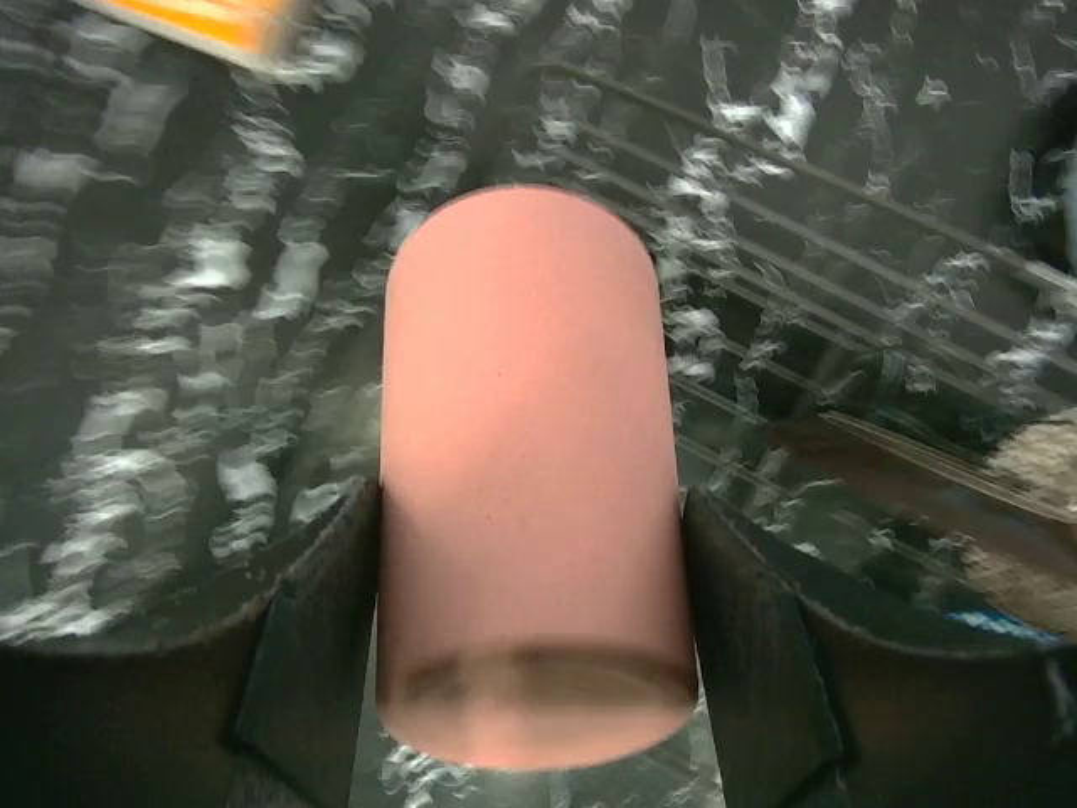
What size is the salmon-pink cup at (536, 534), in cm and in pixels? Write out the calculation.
True span ≈ 12.2 cm
Edge pixels: (536, 187), (536, 768)
Span in pixels = 768 - 187 = 581 px
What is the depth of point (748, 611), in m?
0.095
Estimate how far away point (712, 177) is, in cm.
39.8
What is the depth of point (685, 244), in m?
0.399
